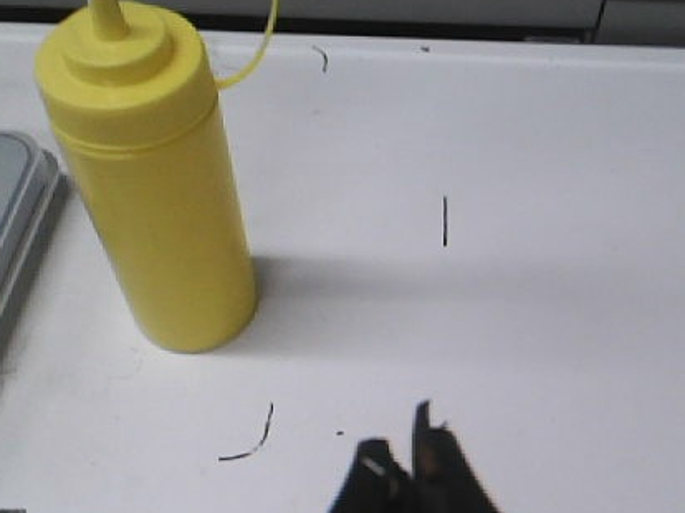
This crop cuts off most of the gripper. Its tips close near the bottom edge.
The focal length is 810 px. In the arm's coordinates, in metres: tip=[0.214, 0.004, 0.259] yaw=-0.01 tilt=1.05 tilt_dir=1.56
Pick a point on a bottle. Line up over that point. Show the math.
Bottle: pixel (128, 91)
Spot straight below the gripper: below the picture
Gap right in the picture ≈ -0.096 m
Gap up in the picture ≈ 0.180 m
Picture right, in the arm's axes = (cos(yaw), sin(yaw)) = (cos(-0.01), sin(-0.01)) = (1.000, -0.010)
Picture up, in the arm's axes = (-sin(yaw), cos(yaw)) = (0.010, 1.000)
Move = gap right * picture right + gap up * picture up = -0.096 * (1.000, -0.010) + 0.180 * (0.010, 1.000) = (-0.094, 0.181) m
Target = tip + move = (0.214, 0.004) + (-0.094, 0.181) = (0.120, 0.185) m
Length of the move = sqrt((-0.094)^2 + 0.181^2) = 0.204 m
Lined up already (within 0.02 m)? 0.204 >= 0.02, so no
